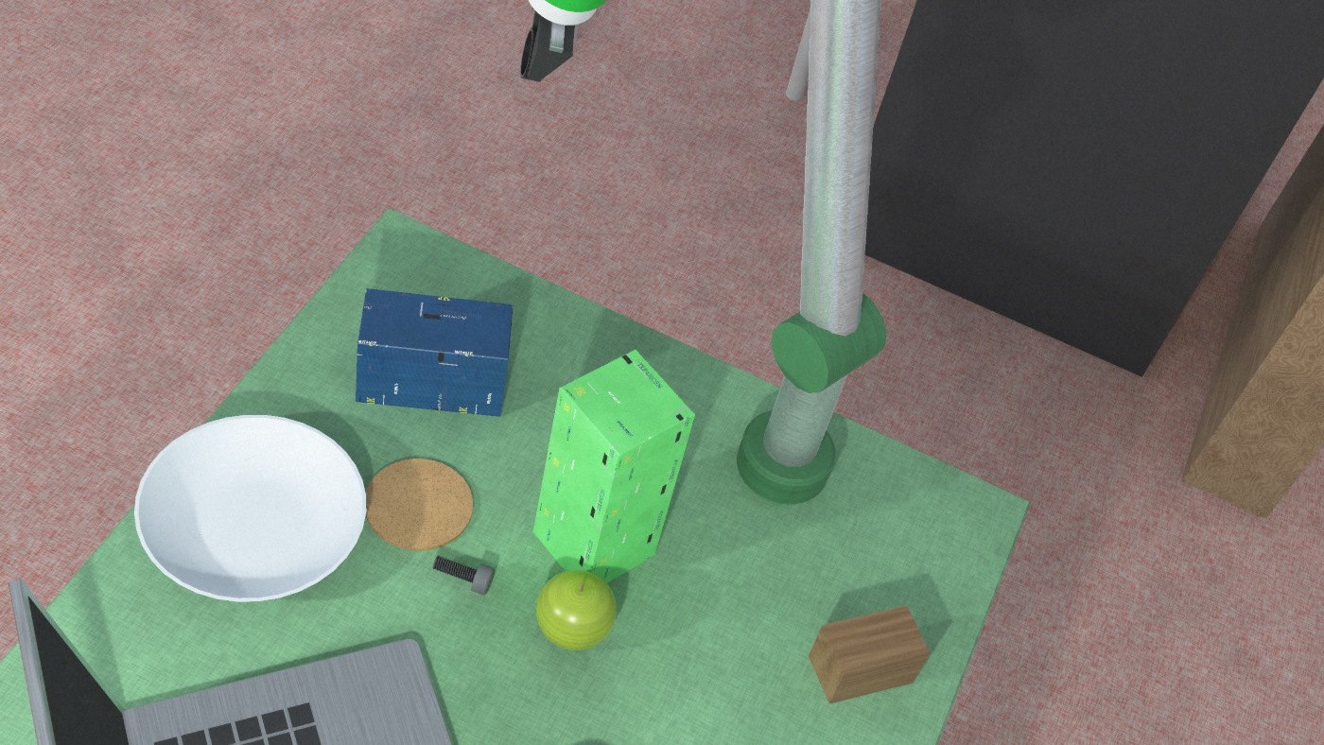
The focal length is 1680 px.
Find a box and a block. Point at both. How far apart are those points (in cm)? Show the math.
Box: pixel (611, 467), depth ≈ 121.1 cm
Block: pixel (868, 654), depth ≈ 129.2 cm
Difference across the image ≈ 24.5 cm
Depth difference = 129.2 - 121.1 = 8.1 cm
Straight-line distance = √(difference across the image² + depth difference²) = √(24.5² + 8.1²) = 25.8 cm
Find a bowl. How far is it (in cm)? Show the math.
Location: (250, 508)
Edge pixels: (134, 508), (365, 508)
Size in pixels = 365 - 134 = 231 px
Real size ≈ 17.5 cm
Depth = focal length · real size / size in pixels = 1680 · 17.5 / 231 = 127.3 cm
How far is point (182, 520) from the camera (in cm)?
131.7
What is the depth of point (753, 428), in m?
1.430
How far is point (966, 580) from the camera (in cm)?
140.9
